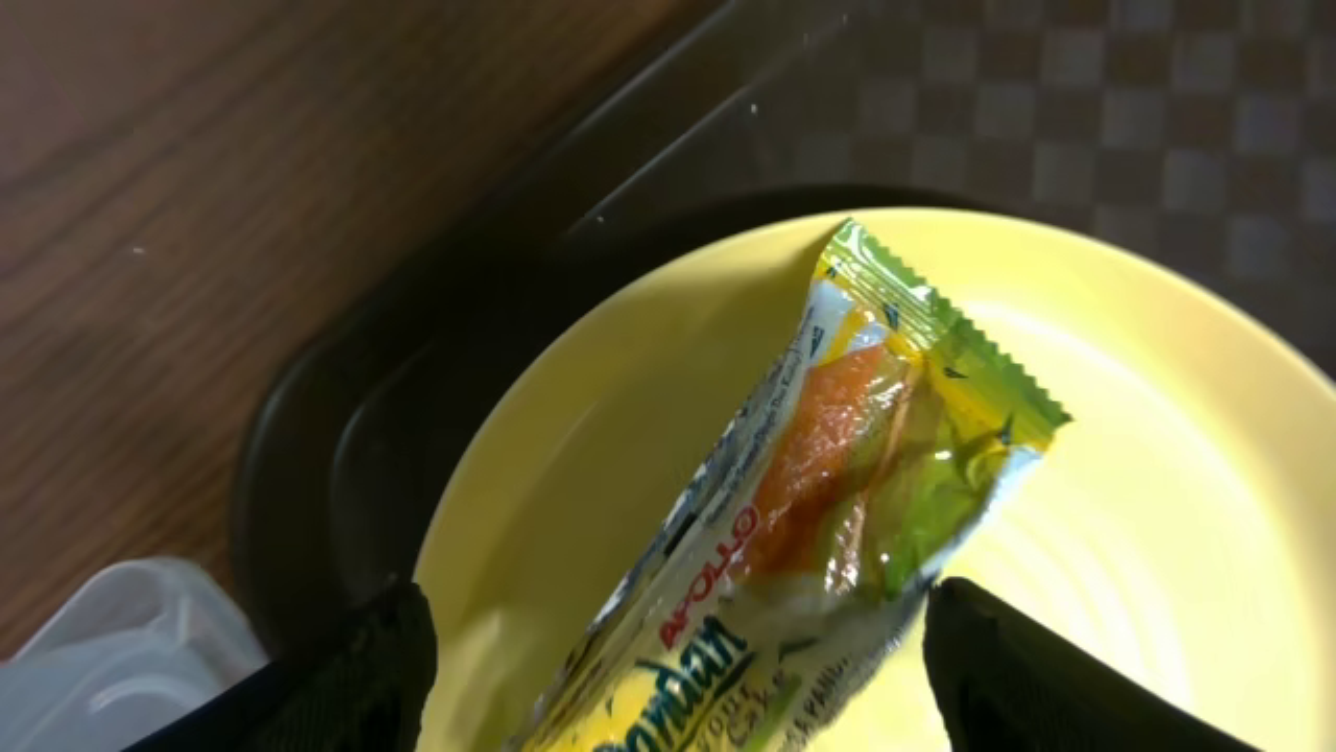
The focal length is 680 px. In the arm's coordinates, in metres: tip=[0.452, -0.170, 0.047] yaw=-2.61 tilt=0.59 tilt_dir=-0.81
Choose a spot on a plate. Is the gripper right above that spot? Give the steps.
Plate: at (1157, 546)
Going straight down, the gripper lands at: (684, 590)
Offset right in the image ≈ 0.087 m
Offset up in the image ≈ 0.007 m
Image right, in the arm's axes = (cos(yaw), sin(yaw)) = (cos(-2.61), sin(-2.61)) = (-0.862, -0.507)
Image up, in the arm's axes = (-sin(yaw), cos(yaw)) = (0.507, -0.862)
Move = offset right · image right + offset up · image up = 0.087 · (-0.862, -0.507) + 0.007 · (0.507, -0.862) = (-0.071, -0.050) m
Target = tip + move = (0.452, -0.170) + (-0.071, -0.050) = (0.381, -0.220) m
Length of the move = √((-0.071)² + (-0.050)²) = 0.087 m
Lined up (within 0.02 m)? 0.087 ≥ 0.02, so no
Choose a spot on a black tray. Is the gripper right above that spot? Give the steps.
Black tray: at (1040, 107)
Going straight down, the gripper lands at: (684, 590)
Offset right in the image ≈ 0.071 m
Offset up in the image ≈ 0.096 m
Image right, in the arm's axes = (cos(yaw), sin(yaw)) = (cos(-2.61), sin(-2.61)) = (-0.862, -0.507)
Image up, in the arm's axes = (-sin(yaw), cos(yaw)) = (0.507, -0.862)
Move = offset right · image right + offset up · image up = 0.071 · (-0.862, -0.507) + 0.096 · (0.507, -0.862) = (-0.013, -0.119) m
Target = tip + move = (0.452, -0.170) + (-0.013, -0.119) = (0.439, -0.289) m
Length of the move = √((-0.013)² + (-0.119)²) = 0.120 m
Lined up (within 0.02 m)? 0.120 ≥ 0.02, so no
